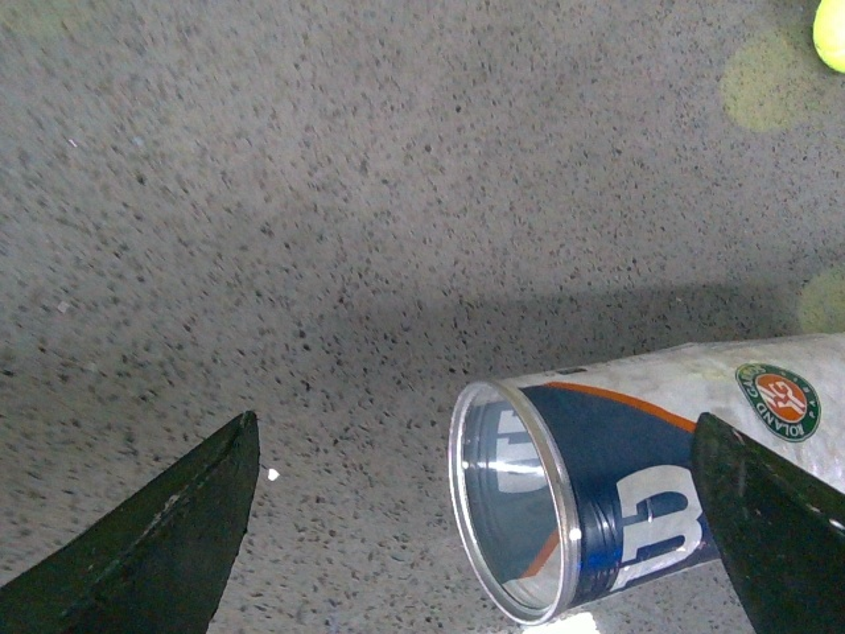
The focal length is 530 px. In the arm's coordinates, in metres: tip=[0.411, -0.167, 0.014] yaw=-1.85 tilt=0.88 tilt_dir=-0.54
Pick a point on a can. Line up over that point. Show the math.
Can: pixel (576, 502)
Spot straight below the gripper: (357, 463)
Offset right in the picture ≈ 0.042 m
Offset up in the picture ≈ -0.012 m
Picture right, in the arm's axes = (cos(yaw), sin(yaw)) = (cos(-1.85), sin(-1.85)) = (-0.276, -0.961)
Picture up, in the arm's axes = (-sin(yaw), cos(yaw)) = (0.961, -0.276)
Move = offset right · picture right + offset up · picture up = 0.042 · (-0.276, -0.961) + (-0.012) · (0.961, -0.276) = (-0.023, -0.037) m
New position = tip + move = (0.411, -0.167) + (-0.023, -0.037) = (0.388, -0.204) m
Distance to move = √((-0.023)² + (-0.037)²) = 0.044 m
Lined up to begin with (within 0.02 m)? 0.044 ≥ 0.02, so no
